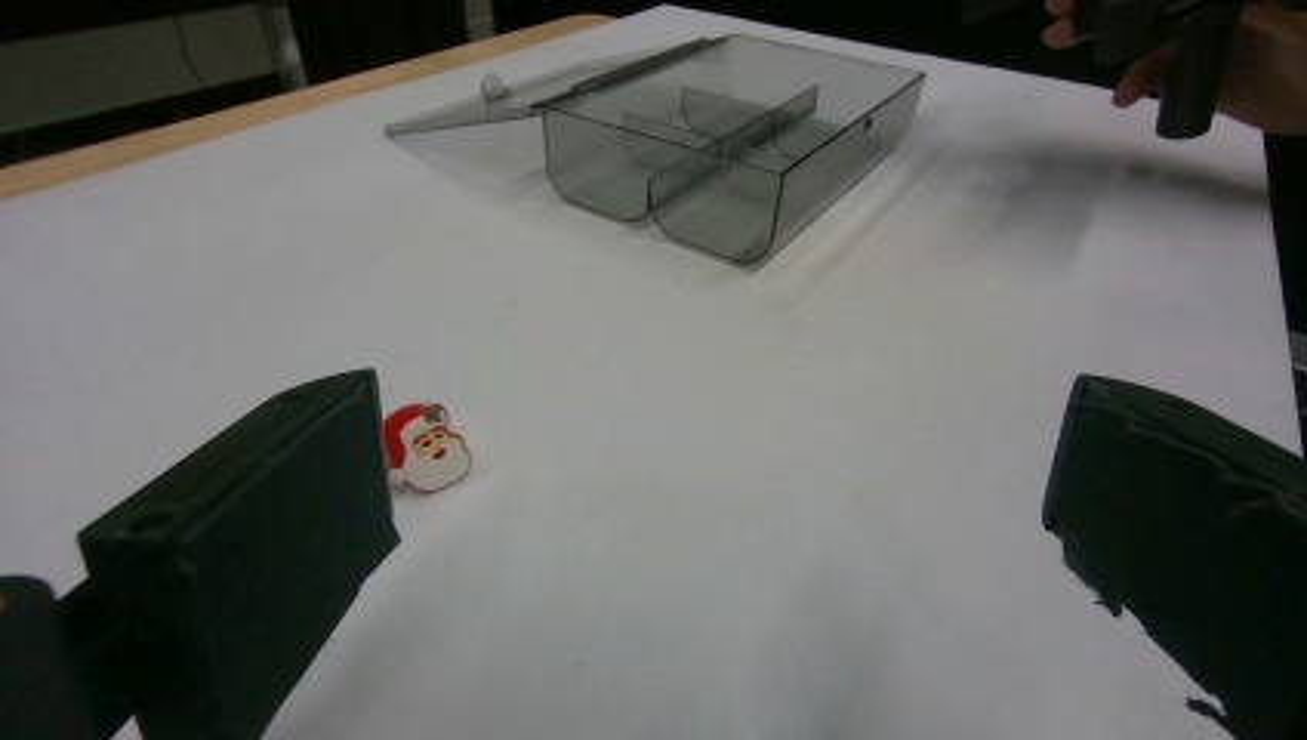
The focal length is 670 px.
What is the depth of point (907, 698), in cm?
15.0
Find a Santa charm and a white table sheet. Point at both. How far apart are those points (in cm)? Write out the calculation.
Santa charm: at (430, 454), depth ≈ 18.4 cm
White table sheet: at (738, 553), depth ≈ 17.8 cm
Difference in the image plane ≈ 8.8 cm
Depth difference = 18.4 − 17.8 = 0.6 cm
Straight-line distance = √(difference in the image plane² + depth difference²) = √(8.8² + 0.6²) = 8.8 cm
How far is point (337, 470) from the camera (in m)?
0.075
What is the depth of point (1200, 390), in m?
0.240
